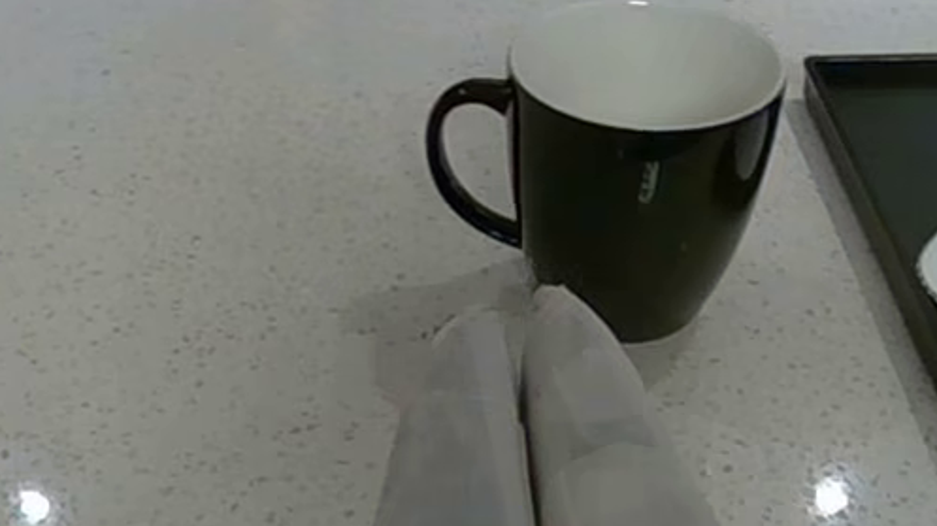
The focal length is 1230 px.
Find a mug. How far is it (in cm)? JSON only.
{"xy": [636, 164], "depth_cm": 38.7}
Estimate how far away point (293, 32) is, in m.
0.653
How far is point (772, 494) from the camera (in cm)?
40.2
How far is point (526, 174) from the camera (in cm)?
41.7
